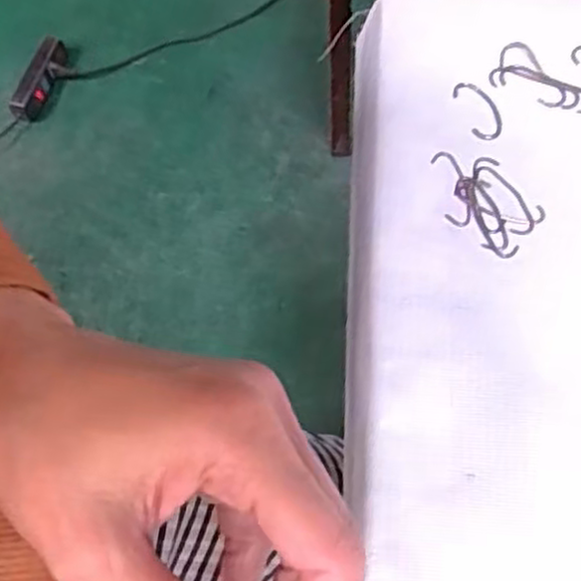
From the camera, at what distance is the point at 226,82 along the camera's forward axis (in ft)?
4.770

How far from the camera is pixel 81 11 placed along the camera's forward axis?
5.586 feet

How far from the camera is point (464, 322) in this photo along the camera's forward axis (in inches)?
12.82

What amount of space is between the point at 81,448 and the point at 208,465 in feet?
0.103

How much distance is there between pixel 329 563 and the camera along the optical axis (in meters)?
0.176

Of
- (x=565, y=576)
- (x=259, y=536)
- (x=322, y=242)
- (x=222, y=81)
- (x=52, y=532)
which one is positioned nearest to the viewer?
(x=52, y=532)

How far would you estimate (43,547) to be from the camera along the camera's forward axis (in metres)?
0.180

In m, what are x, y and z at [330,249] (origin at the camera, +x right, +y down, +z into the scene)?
(0.067, -0.069, 1.267)

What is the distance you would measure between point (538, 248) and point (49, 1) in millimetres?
1692

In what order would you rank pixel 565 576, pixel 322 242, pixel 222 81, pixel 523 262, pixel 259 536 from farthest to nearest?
pixel 222 81 → pixel 322 242 → pixel 523 262 → pixel 565 576 → pixel 259 536

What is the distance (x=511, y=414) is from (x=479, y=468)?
0.026 meters

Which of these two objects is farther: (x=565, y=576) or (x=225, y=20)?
(x=225, y=20)

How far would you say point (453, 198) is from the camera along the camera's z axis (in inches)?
14.00

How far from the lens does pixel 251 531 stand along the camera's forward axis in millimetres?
224

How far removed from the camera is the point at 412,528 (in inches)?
11.40

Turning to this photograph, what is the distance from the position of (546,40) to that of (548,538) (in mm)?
250

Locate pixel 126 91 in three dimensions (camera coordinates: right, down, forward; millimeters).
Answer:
(-315, -383, 1461)

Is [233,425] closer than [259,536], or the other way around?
[233,425]

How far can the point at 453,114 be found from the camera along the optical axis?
0.376 metres

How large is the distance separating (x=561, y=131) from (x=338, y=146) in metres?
1.000

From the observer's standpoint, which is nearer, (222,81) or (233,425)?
(233,425)

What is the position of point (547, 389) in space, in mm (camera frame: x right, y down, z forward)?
(105, 41, 310)

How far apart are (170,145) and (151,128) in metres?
0.067
